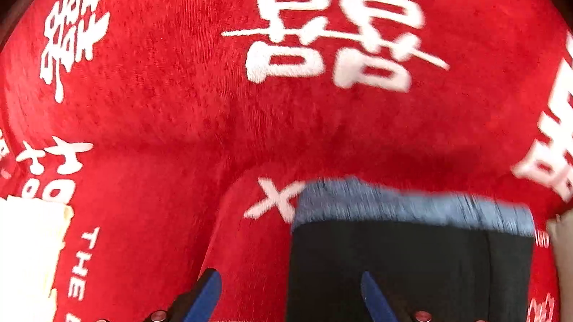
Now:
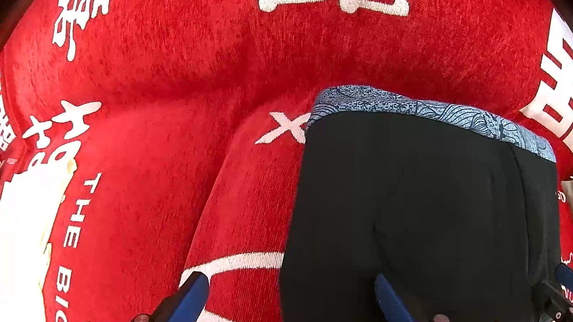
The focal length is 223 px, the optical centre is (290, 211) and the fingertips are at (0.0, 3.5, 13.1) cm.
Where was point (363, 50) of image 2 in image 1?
[356, 127]
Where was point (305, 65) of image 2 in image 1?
[294, 138]
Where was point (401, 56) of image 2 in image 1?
[395, 132]
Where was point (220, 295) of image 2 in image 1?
out of view
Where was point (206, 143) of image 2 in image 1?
[196, 209]
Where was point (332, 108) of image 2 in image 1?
[317, 212]
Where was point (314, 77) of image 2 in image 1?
[303, 149]
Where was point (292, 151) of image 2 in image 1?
[279, 231]
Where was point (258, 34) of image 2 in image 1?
[245, 107]
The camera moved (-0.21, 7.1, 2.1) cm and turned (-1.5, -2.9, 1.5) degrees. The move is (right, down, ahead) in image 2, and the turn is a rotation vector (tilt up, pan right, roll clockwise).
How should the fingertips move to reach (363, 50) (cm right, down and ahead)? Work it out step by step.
Match in image 1: (356, 127)
Lens distortion: too large to triangulate
Estimated depth ≈ 16.6 cm
Right of the camera ≈ 7.1 cm
Down from the camera ≈ -15.7 cm
Offset = (right, down, depth) − fingertips = (7.1, -15.7, 16.6) − (0.0, 3.5, 13.1) = (7.1, -19.2, 3.5) cm
Between the fingers? no
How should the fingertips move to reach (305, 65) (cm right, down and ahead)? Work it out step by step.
Match in image 1: (294, 138)
Lens distortion: too large to triangulate
Estimated depth ≈ 19.4 cm
Right of the camera ≈ 1.6 cm
Down from the camera ≈ -15.1 cm
Offset = (right, down, depth) − fingertips = (1.6, -15.1, 19.4) − (0.0, 3.5, 13.1) = (1.6, -18.6, 6.3) cm
Between the fingers? no
